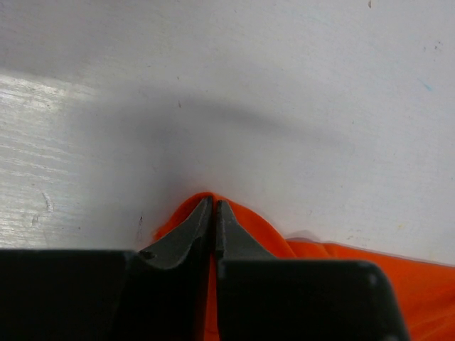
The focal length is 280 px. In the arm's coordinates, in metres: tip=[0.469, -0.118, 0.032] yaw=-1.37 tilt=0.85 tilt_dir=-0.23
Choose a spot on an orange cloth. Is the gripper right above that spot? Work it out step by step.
Orange cloth: pixel (424, 285)
Where the gripper would land: (204, 198)
Error right in the picture ≈ 0.240 m
Error up in the picture ≈ -0.112 m
Picture right, in the arm's axes = (cos(yaw), sin(yaw)) = (cos(-1.37), sin(-1.37)) = (0.199, -0.980)
Picture up, in the arm's axes = (-sin(yaw), cos(yaw)) = (0.980, 0.199)
Move = error right × picture right + error up × picture up = 0.240 × (0.199, -0.980) + (-0.112) × (0.980, 0.199) = (-0.062, -0.257) m
Target = tip + move = (0.469, -0.118) + (-0.062, -0.257) = (0.407, -0.375) m
Length of the move = √((-0.062)² + (-0.257)²) = 0.264 m
Lined up (within 0.02 m)? 0.264 ≥ 0.02, so no
